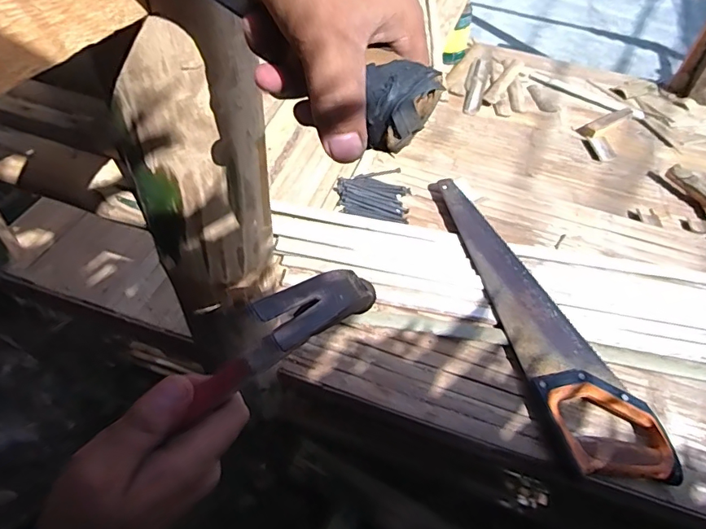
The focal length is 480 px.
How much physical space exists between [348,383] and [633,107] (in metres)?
1.88

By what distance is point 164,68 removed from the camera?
0.28 m

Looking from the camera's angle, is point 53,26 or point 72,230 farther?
point 72,230

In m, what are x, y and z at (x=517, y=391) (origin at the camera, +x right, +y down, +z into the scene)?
(0.210, 0.162, 0.599)

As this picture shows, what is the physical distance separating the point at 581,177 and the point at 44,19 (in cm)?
167.6

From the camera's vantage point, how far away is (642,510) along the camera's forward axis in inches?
47.21

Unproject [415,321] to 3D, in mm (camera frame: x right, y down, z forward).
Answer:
(87, 79, 652)

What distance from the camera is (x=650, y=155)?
66.17 inches

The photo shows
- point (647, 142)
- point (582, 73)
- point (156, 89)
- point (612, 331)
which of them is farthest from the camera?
point (582, 73)

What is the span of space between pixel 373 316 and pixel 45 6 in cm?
51.7

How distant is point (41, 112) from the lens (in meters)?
0.43

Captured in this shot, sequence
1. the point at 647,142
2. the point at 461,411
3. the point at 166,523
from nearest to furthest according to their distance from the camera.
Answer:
the point at 166,523 → the point at 461,411 → the point at 647,142

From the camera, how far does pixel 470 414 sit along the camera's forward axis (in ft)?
1.90

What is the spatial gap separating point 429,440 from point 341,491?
287 mm

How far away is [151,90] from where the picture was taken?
0.29 m

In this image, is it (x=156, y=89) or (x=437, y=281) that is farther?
(x=437, y=281)

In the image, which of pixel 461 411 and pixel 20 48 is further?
pixel 461 411

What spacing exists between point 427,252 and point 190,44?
51.6 centimetres

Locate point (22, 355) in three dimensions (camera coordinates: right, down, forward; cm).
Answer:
(-97.8, 27.0, 145.6)

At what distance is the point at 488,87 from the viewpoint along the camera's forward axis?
6.323ft

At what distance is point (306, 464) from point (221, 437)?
1.01m

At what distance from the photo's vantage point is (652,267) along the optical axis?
0.75m

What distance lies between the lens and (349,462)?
127.3 cm
